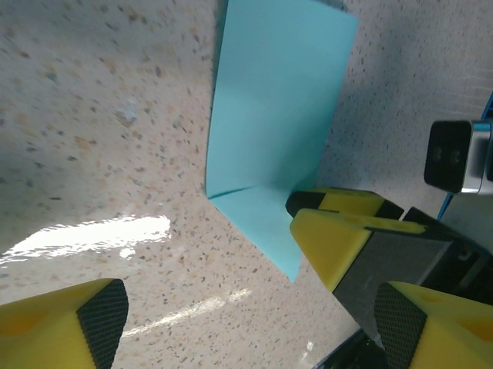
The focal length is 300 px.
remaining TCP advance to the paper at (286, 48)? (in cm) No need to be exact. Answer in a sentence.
The axial distance from the jaws to the paper is 10 cm.
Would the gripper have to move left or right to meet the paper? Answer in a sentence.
Relative to my fingers, the paper is on my right.
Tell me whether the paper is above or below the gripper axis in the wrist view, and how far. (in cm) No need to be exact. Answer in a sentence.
To bring the jaws onto the paper vertically in the wrist view, the gripper should travel 7 cm up.
